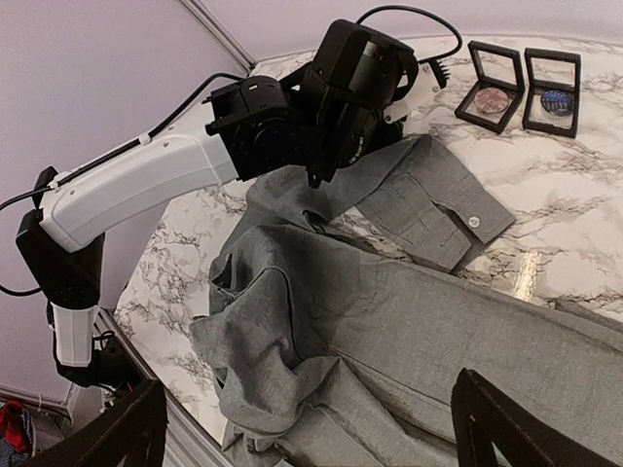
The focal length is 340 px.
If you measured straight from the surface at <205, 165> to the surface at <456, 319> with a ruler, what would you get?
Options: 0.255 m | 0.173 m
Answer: 0.255 m
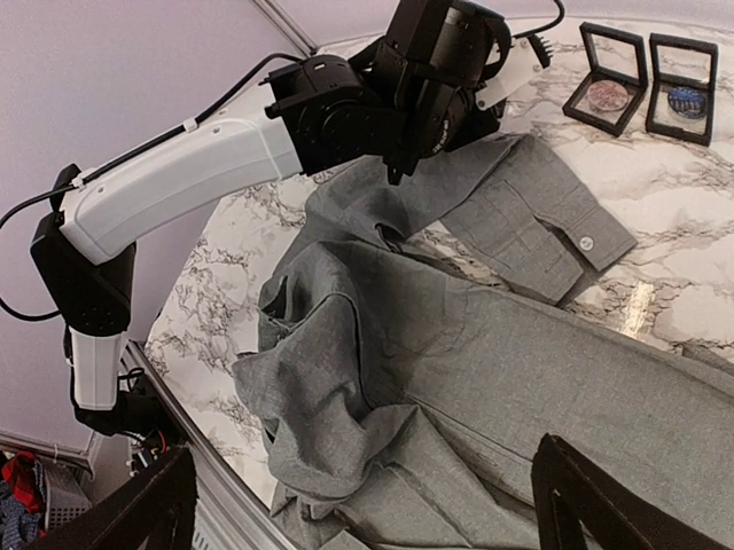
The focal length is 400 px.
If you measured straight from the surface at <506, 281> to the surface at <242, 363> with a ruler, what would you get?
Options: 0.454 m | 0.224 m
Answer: 0.224 m
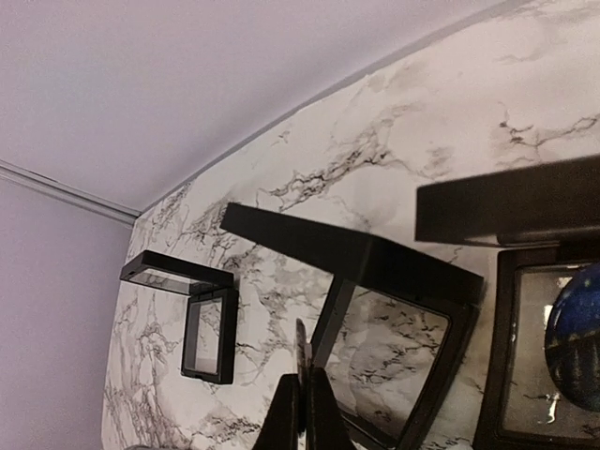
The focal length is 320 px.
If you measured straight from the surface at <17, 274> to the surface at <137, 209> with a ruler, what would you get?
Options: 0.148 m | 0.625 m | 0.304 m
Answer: 0.304 m
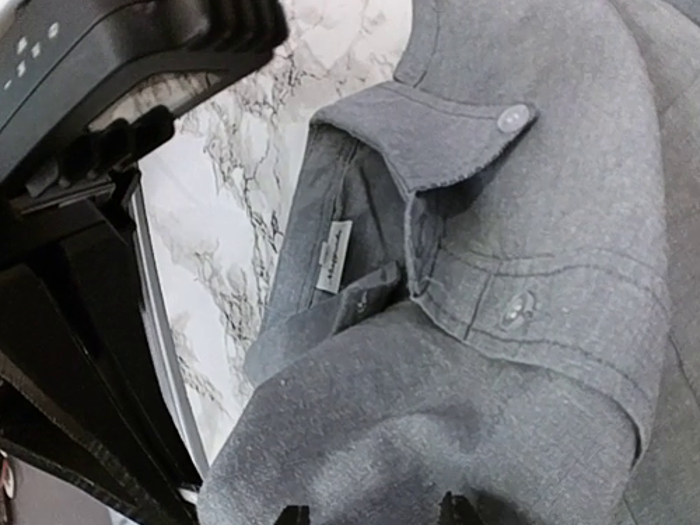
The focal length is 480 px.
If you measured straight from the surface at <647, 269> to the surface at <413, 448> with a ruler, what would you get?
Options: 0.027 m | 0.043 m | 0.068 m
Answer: 0.068 m
